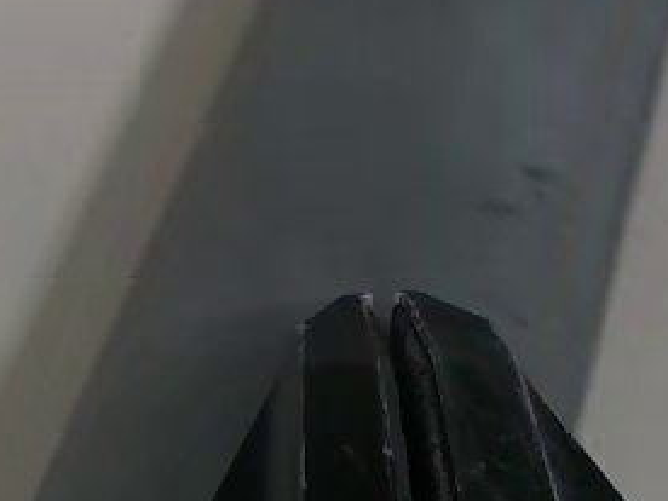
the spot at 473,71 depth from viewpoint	11.1 cm
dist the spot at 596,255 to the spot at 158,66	7.2 cm
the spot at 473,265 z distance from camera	10.9 cm
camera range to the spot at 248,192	10.9 cm
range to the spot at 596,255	13.1 cm
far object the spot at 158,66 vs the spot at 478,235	The spot at 158,66
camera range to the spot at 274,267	10.5 cm
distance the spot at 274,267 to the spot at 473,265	2.3 cm
